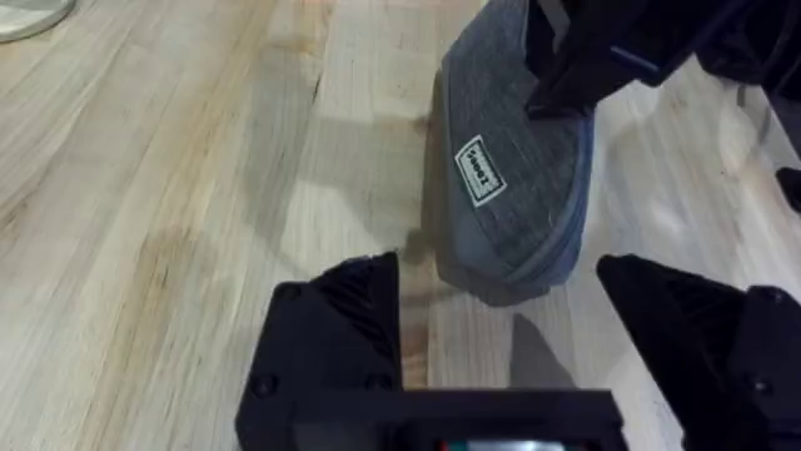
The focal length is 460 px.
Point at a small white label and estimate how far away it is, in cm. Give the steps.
Location: (477, 168)
Edge pixels: (463, 179), (490, 164)
Size in pixels = sqrt((490 - 463)**2 + (179 - 164)**2) = 31 px
Actual size ~ 1.7 cm
Distance = focal length * actual size / size in pixels = 460 * 1.7 / 31 = 25.2 cm
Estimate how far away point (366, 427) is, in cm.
9.0
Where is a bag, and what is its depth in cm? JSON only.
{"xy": [520, 188], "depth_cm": 23.0}
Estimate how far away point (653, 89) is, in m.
0.437
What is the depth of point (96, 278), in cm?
23.5
